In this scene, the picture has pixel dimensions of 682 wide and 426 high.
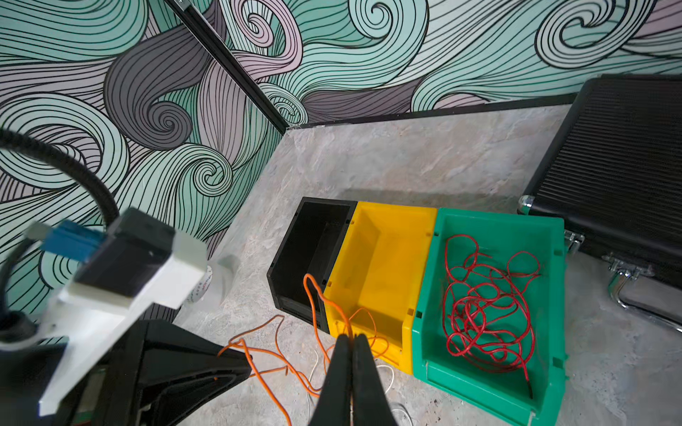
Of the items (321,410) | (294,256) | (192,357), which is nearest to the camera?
(321,410)

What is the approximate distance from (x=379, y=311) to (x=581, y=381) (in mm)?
217

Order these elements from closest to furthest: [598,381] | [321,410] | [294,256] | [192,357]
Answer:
[321,410], [192,357], [598,381], [294,256]

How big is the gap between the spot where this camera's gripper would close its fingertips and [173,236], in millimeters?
113

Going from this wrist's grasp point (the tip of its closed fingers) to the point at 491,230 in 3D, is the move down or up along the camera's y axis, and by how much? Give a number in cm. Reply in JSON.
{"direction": "up", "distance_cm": 2.7}

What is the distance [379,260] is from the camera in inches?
15.35

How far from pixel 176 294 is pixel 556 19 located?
529 mm

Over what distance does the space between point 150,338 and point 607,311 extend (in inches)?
15.89

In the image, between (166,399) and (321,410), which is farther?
(166,399)

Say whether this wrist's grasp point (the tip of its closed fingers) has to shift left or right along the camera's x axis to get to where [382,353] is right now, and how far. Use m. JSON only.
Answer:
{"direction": "right", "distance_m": 0.039}

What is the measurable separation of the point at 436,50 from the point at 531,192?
30.4 centimetres

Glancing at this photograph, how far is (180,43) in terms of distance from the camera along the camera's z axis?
0.57 meters

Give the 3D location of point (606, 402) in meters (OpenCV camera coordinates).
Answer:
(0.233, 0.165, 0.217)

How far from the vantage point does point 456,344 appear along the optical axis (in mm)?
283

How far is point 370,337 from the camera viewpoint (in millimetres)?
296

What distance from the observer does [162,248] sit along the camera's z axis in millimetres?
122

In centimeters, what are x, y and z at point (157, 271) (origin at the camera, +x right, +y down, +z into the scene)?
(-9.9, 3.0, 12.2)

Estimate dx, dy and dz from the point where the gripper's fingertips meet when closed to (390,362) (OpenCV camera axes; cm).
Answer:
(4.8, 12.0, 19.0)

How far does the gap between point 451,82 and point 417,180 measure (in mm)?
202

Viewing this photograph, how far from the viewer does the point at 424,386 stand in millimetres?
286

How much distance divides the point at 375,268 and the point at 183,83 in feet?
2.03

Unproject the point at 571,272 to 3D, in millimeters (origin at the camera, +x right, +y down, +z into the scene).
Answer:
(251, 67, 273)

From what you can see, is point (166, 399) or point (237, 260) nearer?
point (166, 399)

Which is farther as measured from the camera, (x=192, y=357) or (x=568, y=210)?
(x=568, y=210)

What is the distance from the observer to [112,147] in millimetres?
498

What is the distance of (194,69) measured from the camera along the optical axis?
0.60 m

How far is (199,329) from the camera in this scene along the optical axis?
51.3cm
